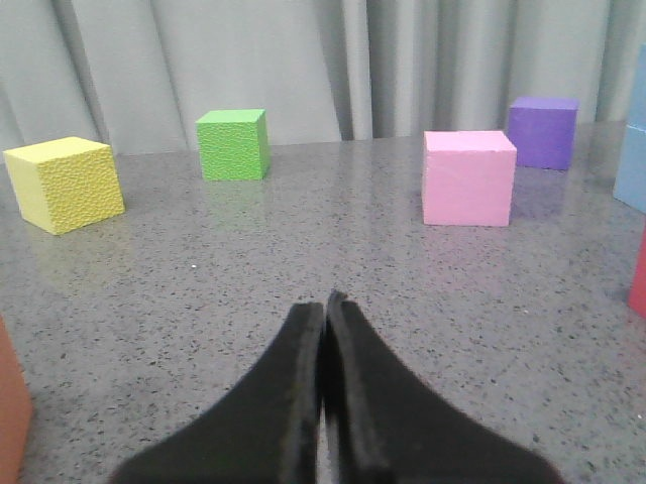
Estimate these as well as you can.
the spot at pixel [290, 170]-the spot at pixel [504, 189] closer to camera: The spot at pixel [504, 189].
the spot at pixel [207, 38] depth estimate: 58.7 cm.
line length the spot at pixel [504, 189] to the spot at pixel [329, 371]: 29.6 cm.
